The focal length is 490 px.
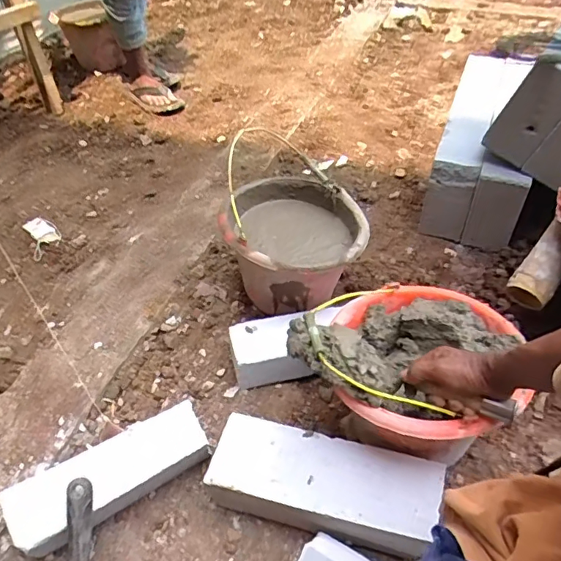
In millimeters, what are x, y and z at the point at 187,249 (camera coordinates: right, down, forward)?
(-230, -77, 1215)

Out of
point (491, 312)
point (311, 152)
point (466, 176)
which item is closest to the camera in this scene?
point (491, 312)

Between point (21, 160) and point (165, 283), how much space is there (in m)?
0.814

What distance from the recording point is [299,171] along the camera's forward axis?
1.534 m

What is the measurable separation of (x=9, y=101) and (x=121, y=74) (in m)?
0.464

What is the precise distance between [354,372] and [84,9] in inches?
83.57

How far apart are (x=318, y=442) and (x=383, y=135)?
122.5 centimetres

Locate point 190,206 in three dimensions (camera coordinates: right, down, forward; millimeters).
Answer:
(-242, -201, 1334)

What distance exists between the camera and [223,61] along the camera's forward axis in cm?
227.6

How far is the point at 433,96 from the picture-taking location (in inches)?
76.06

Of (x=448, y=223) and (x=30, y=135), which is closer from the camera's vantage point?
(x=448, y=223)

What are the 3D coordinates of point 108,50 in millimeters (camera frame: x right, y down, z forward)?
(-711, -950, 2036)

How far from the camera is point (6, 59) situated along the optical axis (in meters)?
2.320

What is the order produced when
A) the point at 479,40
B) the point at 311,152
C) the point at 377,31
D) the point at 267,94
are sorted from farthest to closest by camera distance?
1. the point at 377,31
2. the point at 479,40
3. the point at 267,94
4. the point at 311,152

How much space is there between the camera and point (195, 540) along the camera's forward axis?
743 millimetres

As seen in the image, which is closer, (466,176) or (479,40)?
(466,176)

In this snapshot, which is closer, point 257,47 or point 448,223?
point 448,223

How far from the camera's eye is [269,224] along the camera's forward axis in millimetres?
1056

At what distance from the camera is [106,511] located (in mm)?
695

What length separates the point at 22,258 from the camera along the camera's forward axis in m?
1.230

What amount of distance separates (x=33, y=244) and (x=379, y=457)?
1.008 meters

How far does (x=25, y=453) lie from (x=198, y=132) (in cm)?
122.8

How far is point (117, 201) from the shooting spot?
140.4 centimetres
